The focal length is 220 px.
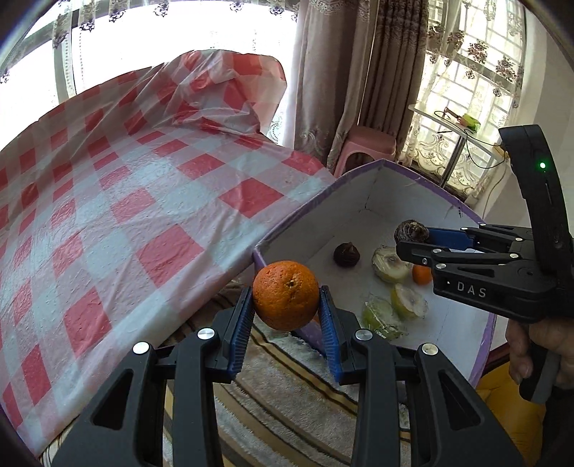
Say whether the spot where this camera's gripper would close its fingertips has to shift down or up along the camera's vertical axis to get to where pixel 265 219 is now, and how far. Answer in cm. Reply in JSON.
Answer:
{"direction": "up", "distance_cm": 5.4}

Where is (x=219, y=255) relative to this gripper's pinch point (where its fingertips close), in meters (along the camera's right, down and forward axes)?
(-0.061, -0.020, 0.059)

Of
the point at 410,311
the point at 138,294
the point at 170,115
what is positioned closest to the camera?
the point at 138,294

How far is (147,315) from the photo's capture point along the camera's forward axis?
141 millimetres

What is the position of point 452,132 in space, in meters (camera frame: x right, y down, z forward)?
(1.226, -0.799, 1.174)

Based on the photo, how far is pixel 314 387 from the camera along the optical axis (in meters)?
0.127

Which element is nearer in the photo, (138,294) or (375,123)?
(138,294)

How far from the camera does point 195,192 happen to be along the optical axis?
24.7cm

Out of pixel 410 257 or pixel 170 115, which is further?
pixel 170 115

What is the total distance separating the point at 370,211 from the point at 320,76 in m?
0.774

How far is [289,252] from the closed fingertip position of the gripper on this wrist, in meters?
0.131

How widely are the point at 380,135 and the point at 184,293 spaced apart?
128.6cm

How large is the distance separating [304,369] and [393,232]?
0.326m

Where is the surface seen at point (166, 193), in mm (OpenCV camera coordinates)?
(-152, -57, 243)

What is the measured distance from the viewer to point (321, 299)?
0.352 feet

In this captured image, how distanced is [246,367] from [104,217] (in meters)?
0.250

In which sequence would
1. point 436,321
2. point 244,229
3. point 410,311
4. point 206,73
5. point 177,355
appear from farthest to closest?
point 206,73, point 436,321, point 410,311, point 244,229, point 177,355

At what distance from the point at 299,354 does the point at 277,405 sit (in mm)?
48

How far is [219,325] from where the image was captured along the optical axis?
0.276ft

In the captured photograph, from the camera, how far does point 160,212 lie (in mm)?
221

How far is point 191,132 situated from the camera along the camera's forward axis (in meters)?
0.377

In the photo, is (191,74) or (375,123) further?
(375,123)

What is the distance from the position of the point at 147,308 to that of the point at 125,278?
0.045 metres

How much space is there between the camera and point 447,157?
1319mm

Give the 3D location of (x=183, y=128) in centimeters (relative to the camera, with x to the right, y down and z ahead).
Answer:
(-22.4, -23.6, 39.4)

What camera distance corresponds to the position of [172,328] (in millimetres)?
145

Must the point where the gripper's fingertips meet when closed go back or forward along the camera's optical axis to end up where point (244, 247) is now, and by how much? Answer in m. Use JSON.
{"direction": "forward", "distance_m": 0.067}
